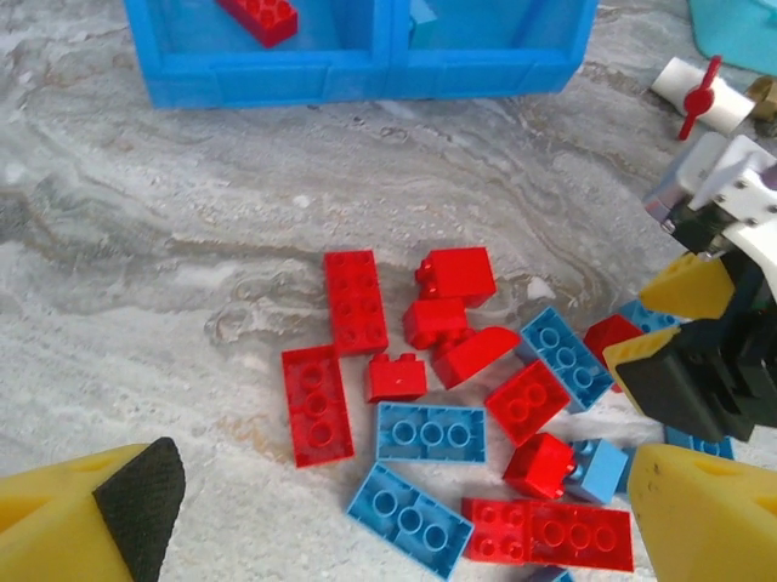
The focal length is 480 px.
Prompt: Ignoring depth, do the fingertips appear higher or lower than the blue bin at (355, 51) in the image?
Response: lower

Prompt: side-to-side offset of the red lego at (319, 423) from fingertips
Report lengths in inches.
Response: 1.7 left

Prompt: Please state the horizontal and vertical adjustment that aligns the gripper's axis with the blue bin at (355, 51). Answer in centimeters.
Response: 3.0 left, then 8.0 up

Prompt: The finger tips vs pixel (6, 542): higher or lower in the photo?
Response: higher

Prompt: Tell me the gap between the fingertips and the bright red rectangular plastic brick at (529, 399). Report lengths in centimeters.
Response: 21.6

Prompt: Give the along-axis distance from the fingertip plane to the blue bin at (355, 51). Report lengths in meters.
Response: 0.279

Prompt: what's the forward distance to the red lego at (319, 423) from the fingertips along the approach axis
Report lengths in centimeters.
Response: 13.4

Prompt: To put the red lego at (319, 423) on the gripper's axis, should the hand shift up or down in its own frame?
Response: down

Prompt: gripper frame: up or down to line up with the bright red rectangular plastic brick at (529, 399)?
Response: down

